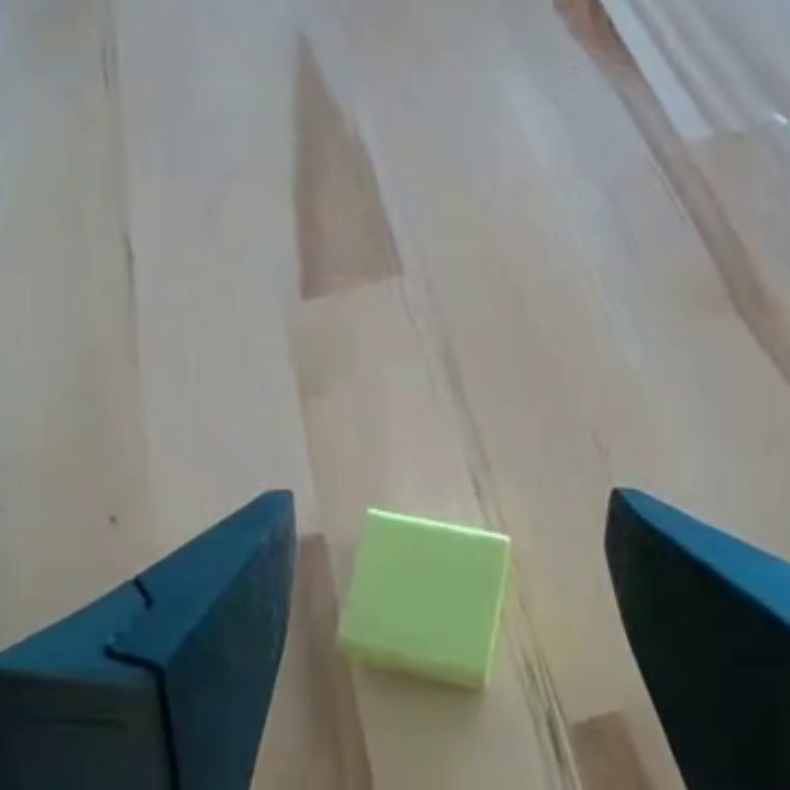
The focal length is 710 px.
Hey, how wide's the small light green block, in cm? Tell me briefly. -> Around 2.9cm across.
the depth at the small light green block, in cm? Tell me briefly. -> Depth: 13.6cm.
